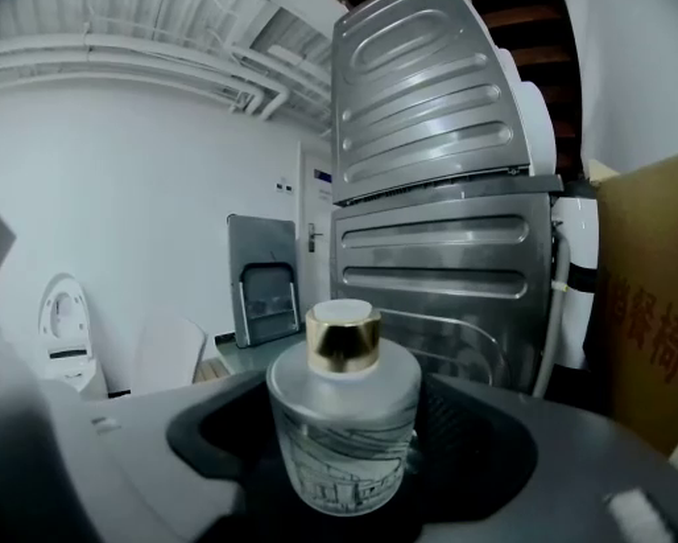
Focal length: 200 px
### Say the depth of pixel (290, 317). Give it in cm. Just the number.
181.3

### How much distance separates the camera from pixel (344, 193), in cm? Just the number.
50.3

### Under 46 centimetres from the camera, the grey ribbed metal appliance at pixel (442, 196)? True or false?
true

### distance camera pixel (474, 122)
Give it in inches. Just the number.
10.9

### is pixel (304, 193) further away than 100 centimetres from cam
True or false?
true

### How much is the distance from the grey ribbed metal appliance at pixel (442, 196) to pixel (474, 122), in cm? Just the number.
16.0

